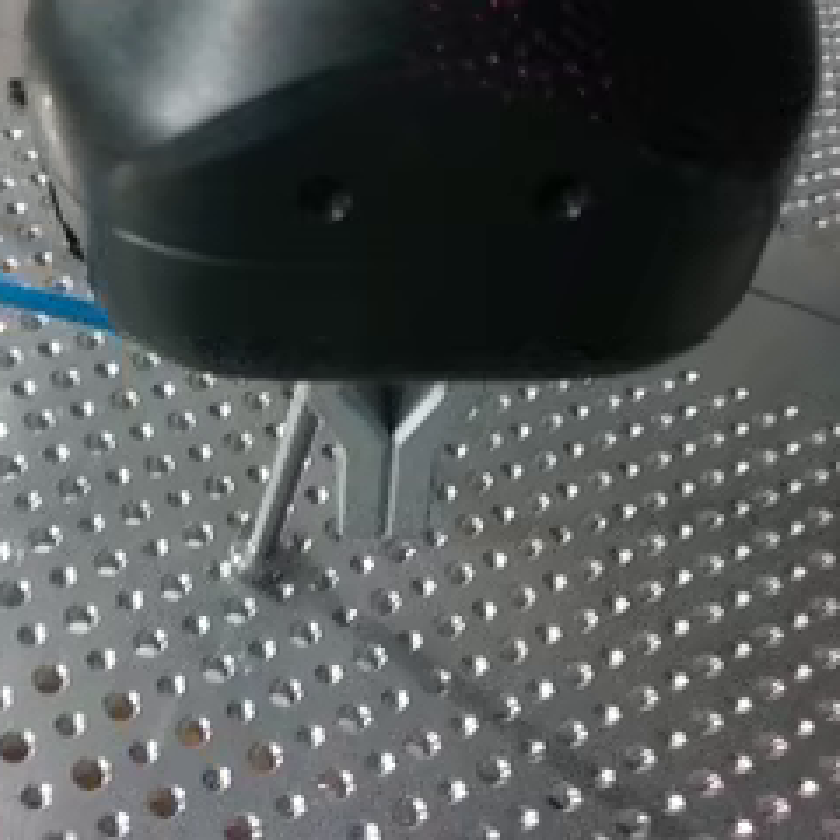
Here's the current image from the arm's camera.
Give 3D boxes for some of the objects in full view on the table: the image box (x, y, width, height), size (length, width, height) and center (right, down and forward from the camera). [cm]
1. metal rod: [238, 385, 80, 196], [1.0, 0.7, 7.0], [-3.9, 2.1, 28.7] cm

